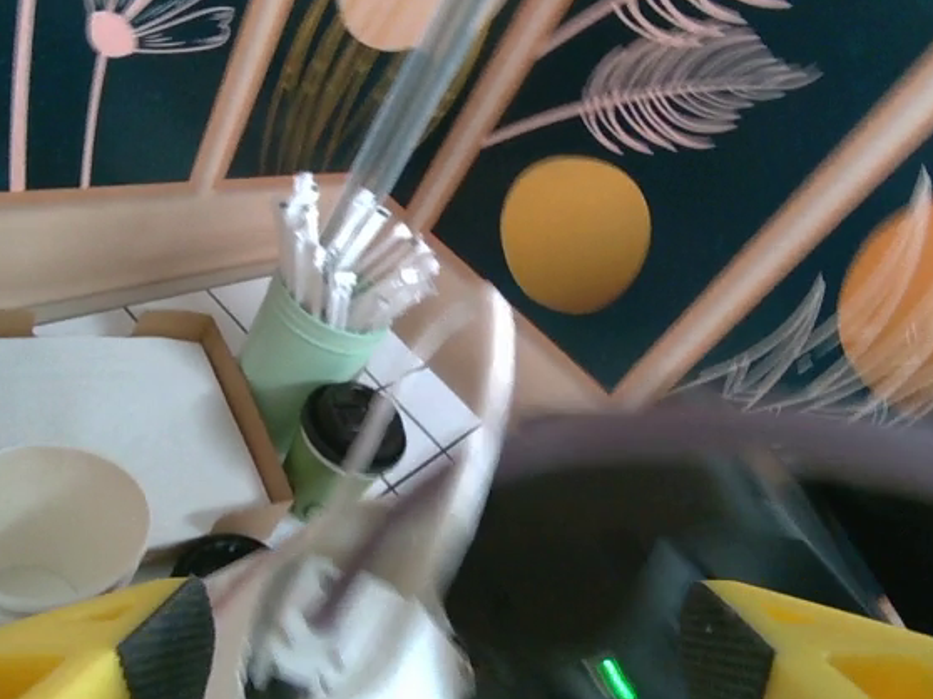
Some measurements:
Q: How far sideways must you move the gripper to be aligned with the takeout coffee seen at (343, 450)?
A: 73 millimetres to the left
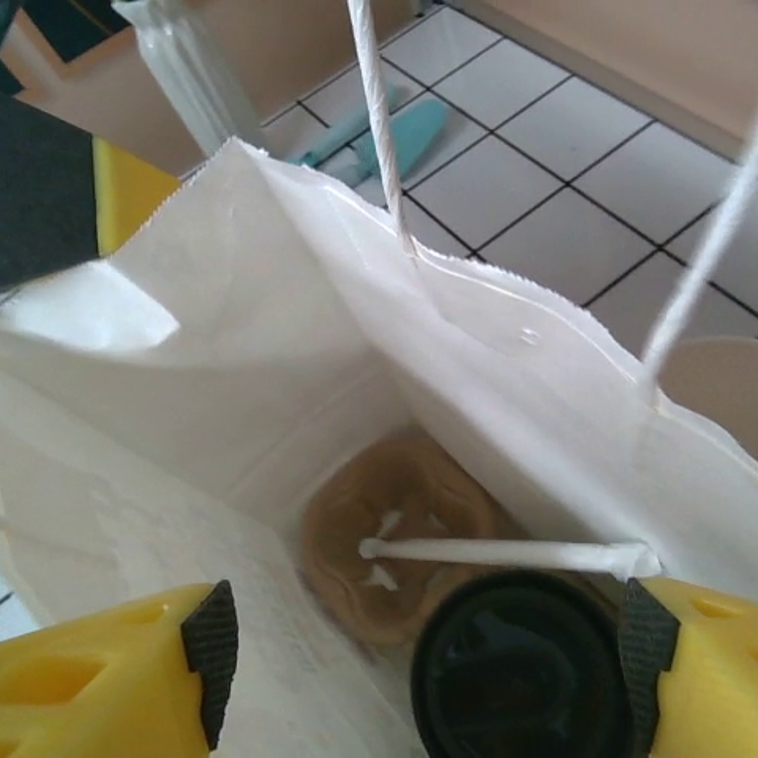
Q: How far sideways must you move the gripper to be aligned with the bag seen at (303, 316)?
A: 48 millimetres to the left
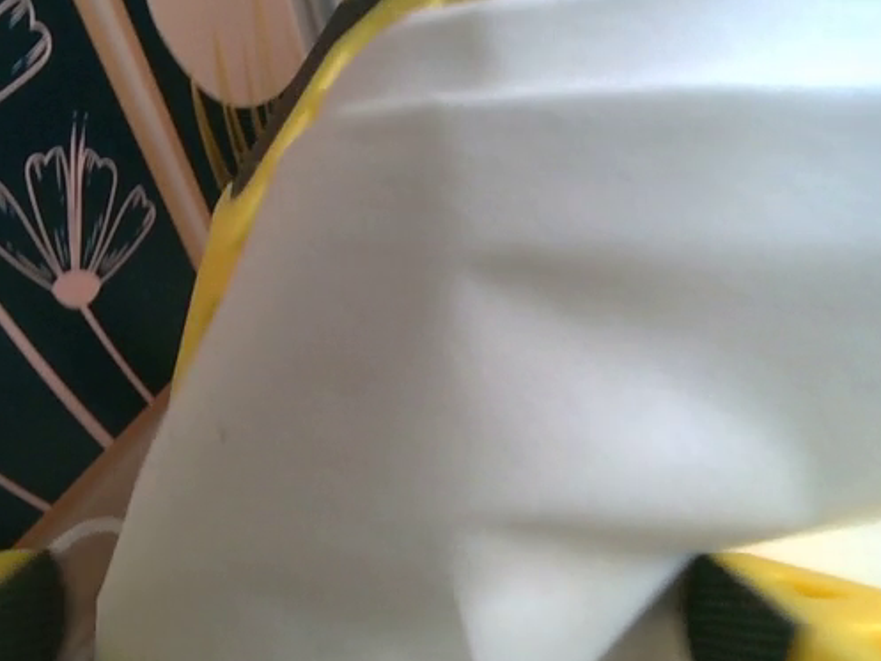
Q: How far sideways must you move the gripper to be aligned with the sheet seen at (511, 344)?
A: 13 millimetres to the right
